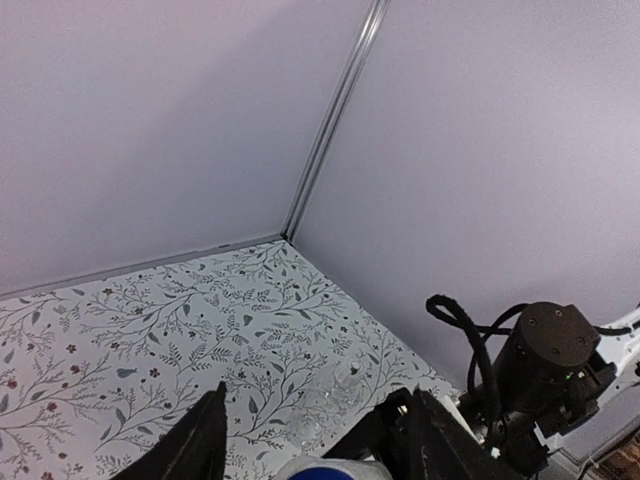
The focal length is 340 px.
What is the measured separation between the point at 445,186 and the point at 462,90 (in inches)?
8.31

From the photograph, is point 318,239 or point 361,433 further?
point 318,239

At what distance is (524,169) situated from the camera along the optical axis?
1.885ft

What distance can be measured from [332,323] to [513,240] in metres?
0.418

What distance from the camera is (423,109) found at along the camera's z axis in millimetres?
693

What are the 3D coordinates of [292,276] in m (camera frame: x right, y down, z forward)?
(-0.057, 0.097, 0.806)

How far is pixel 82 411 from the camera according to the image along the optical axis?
1.145 ft

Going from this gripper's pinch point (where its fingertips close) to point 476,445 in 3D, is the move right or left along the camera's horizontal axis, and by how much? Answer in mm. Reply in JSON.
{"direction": "right", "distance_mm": 36}

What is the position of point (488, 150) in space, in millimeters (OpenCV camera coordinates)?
(348, -172, 617)

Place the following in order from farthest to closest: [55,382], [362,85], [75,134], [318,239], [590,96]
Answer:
[318,239] > [362,85] > [590,96] > [75,134] > [55,382]

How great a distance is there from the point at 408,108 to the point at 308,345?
55.0 cm

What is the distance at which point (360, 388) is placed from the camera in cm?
58.3

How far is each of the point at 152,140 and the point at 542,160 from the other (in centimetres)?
71.9

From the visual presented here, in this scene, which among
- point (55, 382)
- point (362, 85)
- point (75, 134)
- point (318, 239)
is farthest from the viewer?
point (318, 239)

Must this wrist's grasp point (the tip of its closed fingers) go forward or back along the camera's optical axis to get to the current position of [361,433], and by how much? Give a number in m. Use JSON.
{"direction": "forward", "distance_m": 0.101}

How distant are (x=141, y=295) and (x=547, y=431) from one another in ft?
2.101

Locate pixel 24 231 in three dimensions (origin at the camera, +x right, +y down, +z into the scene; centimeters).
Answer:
(-47.9, -0.7, 41.8)

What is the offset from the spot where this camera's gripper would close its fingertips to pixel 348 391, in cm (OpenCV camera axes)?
(5.7, 22.7, 47.3)

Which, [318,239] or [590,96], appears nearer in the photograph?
[590,96]

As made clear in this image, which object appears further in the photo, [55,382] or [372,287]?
[372,287]

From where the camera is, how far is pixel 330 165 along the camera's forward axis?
87.9cm

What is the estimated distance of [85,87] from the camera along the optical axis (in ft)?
1.271

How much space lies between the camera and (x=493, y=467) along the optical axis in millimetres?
54

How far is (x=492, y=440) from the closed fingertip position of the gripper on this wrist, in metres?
0.179

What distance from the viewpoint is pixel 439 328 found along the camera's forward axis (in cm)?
74.0

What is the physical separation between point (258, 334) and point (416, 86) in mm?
620

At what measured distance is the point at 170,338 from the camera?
1.719 feet
